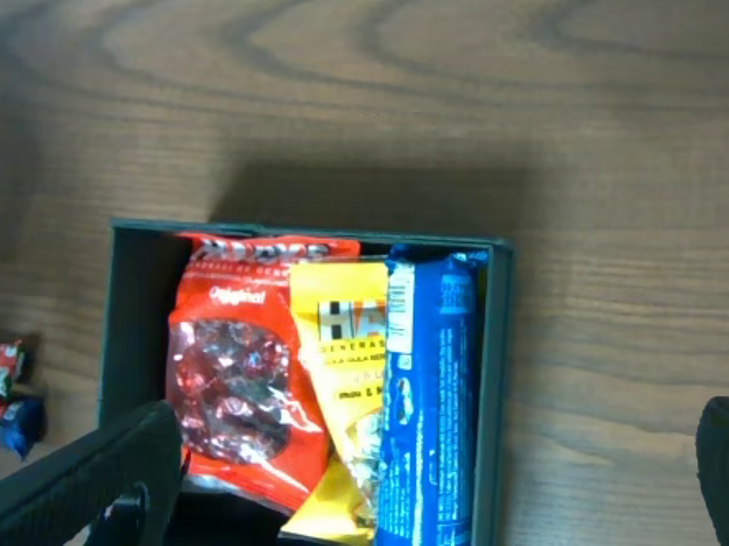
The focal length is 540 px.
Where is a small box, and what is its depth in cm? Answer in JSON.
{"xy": [148, 259], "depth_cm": 28.8}
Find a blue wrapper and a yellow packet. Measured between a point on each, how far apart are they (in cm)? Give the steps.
Blue wrapper: at (430, 395), depth ≈ 23.6 cm
Yellow packet: at (339, 290), depth ≈ 27.8 cm
Gap in the image plane ≈ 6.4 cm
Depth gap = 27.8 - 23.6 = 4.2 cm
Total distance = √(gap in the image plane² + depth gap²) = √(6.4² + 4.2²) = 7.7 cm
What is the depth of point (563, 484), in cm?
29.5
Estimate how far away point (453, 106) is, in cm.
31.6
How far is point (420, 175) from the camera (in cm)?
31.8
